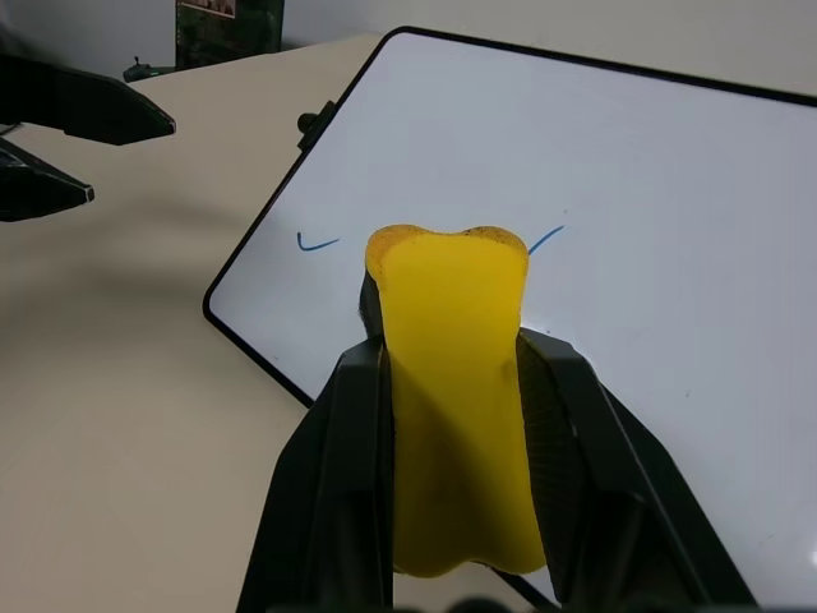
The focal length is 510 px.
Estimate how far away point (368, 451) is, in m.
0.065
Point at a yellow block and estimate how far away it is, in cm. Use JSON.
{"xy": [449, 287], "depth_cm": 9.4}
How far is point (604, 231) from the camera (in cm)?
21.2
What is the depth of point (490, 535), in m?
0.087
